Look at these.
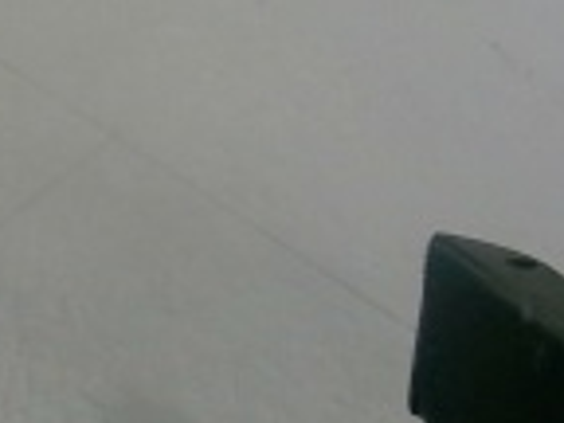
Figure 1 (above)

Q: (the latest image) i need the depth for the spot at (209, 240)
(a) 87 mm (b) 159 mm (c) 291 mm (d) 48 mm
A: b
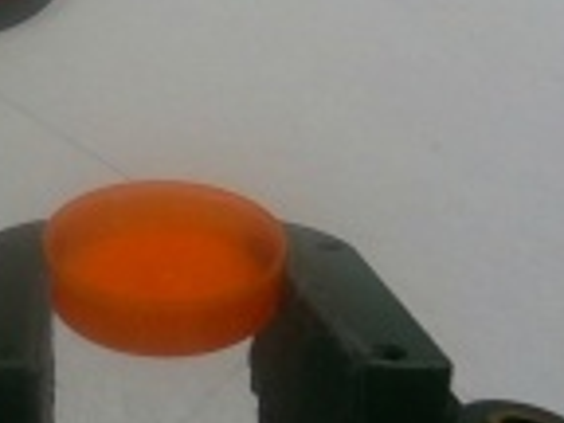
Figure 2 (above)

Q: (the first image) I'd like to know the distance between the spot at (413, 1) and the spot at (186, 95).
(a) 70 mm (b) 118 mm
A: a
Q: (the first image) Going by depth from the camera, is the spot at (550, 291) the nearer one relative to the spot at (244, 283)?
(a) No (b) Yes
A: b
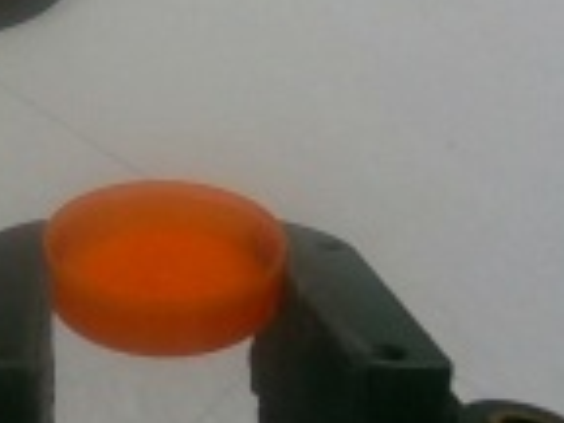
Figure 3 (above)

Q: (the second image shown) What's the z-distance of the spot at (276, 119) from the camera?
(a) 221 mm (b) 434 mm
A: a
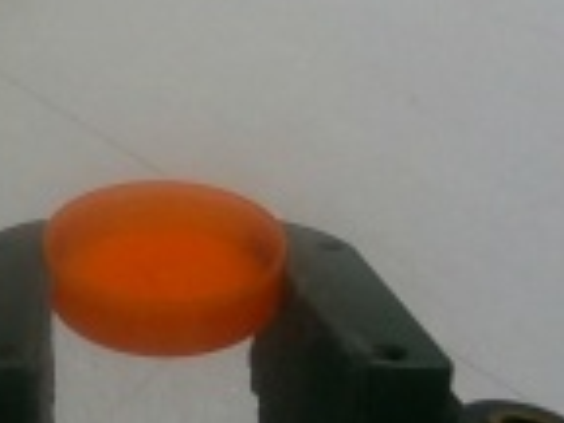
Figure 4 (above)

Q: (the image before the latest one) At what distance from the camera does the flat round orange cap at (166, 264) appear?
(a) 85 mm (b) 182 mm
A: a
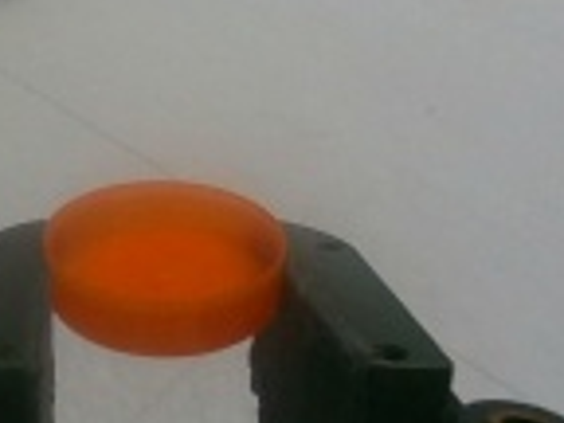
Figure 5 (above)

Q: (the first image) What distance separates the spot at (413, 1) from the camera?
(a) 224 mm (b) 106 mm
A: a
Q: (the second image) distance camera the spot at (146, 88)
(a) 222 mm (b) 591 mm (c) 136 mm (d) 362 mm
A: a
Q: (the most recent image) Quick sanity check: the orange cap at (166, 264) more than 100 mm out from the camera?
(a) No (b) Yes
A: a
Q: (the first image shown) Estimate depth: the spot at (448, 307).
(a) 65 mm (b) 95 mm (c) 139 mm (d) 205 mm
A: b
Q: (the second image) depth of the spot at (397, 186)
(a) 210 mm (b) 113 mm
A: a
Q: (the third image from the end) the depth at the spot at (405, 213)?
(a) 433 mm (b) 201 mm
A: b
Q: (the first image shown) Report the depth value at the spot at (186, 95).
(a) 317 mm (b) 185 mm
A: b
